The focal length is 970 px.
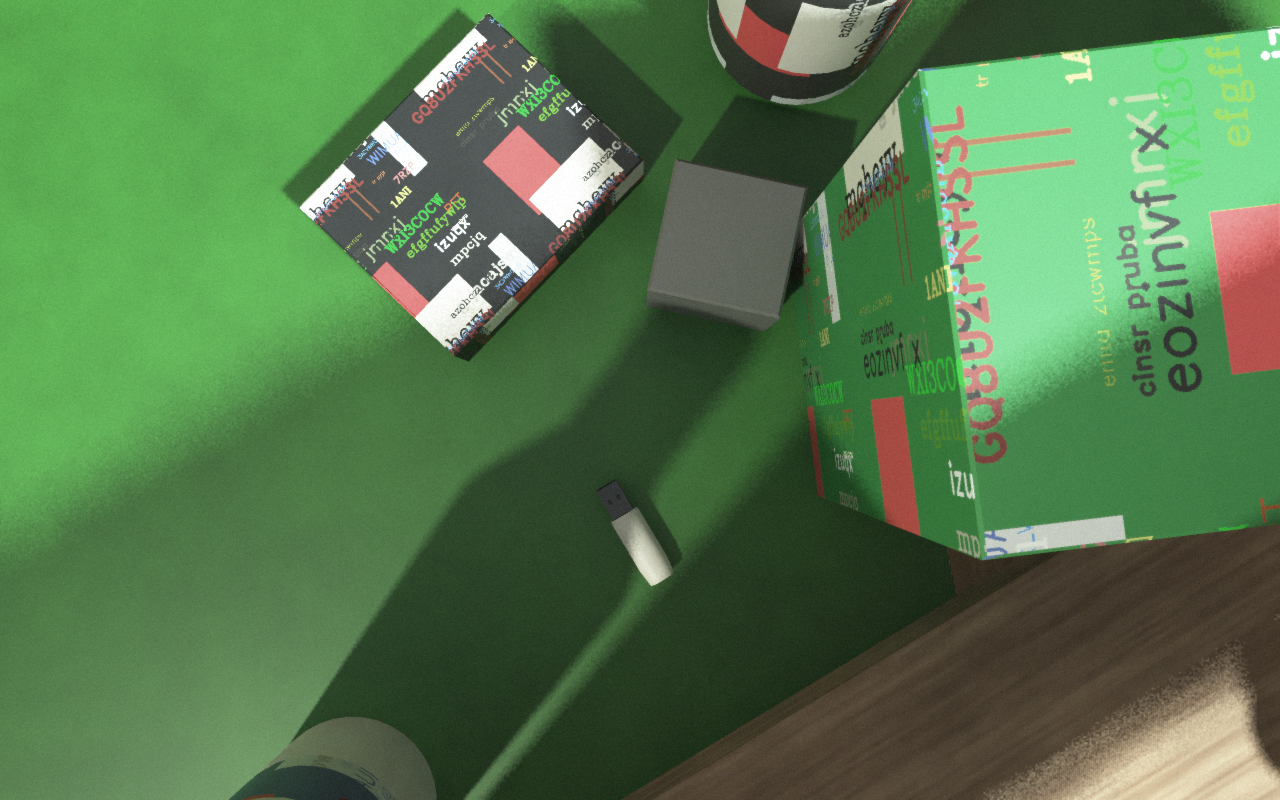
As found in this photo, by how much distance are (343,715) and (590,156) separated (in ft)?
0.700

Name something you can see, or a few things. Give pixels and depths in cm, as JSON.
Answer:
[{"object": "block", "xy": [725, 245], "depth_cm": 30.5}]

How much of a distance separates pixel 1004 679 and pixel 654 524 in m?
0.129

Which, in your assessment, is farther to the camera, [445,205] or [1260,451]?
[445,205]

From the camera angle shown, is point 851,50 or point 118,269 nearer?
point 851,50

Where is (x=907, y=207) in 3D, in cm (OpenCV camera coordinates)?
(5.5, -4.0, 19.9)

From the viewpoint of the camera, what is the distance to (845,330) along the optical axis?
269 millimetres

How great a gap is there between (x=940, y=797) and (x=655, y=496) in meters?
0.139

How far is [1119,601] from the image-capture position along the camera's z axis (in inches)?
12.87

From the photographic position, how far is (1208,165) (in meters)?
0.180

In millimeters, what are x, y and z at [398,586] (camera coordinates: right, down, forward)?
(-86, 66, 345)

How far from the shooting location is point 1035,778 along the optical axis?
325 millimetres

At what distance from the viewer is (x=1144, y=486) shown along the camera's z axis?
17.9 cm

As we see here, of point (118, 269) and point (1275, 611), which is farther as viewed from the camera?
point (118, 269)

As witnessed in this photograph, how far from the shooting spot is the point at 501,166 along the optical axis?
0.321 m

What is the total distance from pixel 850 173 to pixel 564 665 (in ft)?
0.652

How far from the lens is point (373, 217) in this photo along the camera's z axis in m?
0.320

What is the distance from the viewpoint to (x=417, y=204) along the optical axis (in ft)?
1.051
